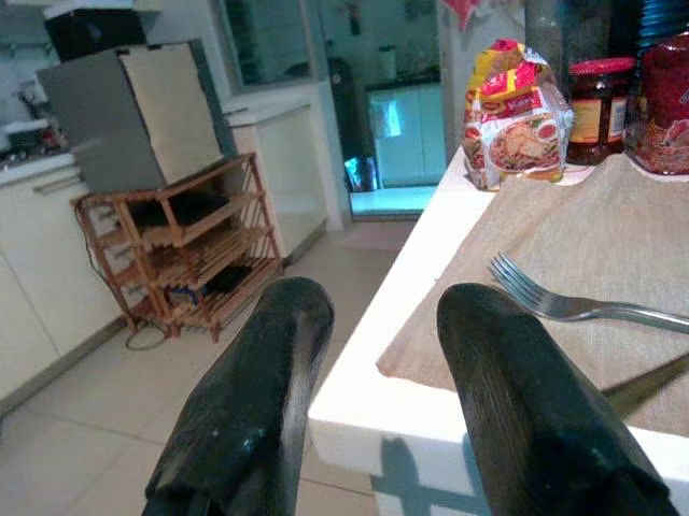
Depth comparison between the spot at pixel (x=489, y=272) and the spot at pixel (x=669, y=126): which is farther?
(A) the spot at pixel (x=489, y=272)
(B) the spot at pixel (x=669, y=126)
B
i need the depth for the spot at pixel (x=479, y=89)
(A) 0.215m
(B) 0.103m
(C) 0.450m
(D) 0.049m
C
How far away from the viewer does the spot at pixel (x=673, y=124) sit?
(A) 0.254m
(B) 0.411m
B
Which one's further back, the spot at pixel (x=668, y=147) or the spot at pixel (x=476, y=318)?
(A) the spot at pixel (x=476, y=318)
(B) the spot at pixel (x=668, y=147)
B
